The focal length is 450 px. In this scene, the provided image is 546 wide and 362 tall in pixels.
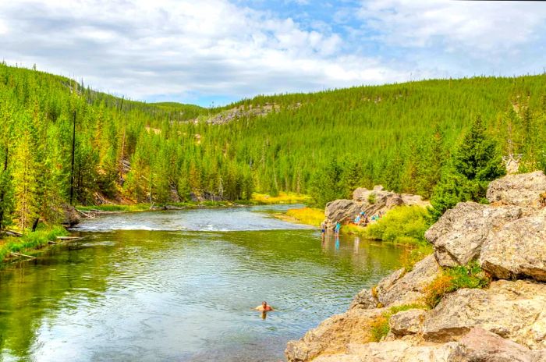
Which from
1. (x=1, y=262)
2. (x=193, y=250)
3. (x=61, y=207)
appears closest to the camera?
(x=1, y=262)

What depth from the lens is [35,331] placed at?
1126 inches

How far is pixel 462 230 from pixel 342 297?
1972 cm

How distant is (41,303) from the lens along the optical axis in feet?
113

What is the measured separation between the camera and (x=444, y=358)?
15477mm

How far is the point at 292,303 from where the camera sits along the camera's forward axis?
37.4 m

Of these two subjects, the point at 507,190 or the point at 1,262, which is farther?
the point at 1,262

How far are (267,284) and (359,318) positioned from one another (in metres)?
21.8

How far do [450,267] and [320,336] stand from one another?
23.1 ft

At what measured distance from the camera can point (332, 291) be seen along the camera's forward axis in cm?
4147

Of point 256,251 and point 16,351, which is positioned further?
point 256,251

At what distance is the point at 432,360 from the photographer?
15.9 meters

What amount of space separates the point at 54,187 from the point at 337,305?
45.7 meters

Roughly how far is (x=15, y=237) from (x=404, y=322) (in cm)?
5191

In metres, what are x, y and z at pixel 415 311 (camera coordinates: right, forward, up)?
(6.15, 19.41, -5.65)

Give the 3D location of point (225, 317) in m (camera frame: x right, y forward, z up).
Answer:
(-3.55, 33.19, -10.12)

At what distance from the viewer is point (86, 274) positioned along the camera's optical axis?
4469 centimetres

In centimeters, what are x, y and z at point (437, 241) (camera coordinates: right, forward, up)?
(812, 2219, -299)

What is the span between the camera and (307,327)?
31.6m

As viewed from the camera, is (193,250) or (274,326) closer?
(274,326)

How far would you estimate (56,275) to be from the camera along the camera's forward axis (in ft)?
143

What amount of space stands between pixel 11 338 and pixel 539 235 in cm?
2902

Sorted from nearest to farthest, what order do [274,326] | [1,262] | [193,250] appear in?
[274,326]
[1,262]
[193,250]
